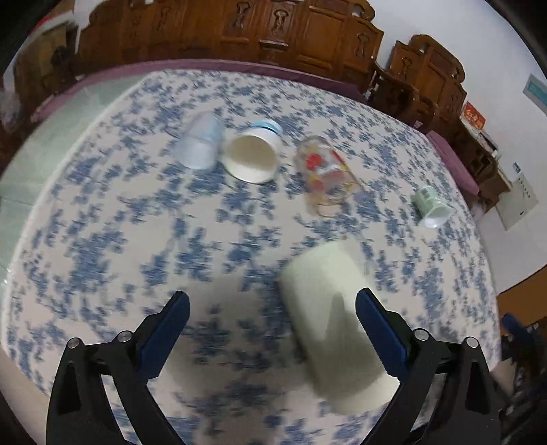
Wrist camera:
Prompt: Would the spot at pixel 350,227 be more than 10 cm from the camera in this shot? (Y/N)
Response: Y

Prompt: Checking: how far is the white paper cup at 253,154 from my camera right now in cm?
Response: 24.3 cm

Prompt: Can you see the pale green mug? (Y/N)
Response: Y

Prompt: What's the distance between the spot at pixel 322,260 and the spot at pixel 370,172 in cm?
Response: 26.2 cm

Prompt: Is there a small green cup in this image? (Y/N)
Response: Y

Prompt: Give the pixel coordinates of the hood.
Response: No hood in view

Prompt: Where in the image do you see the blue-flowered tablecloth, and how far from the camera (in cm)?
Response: 102,239, 18.8 cm

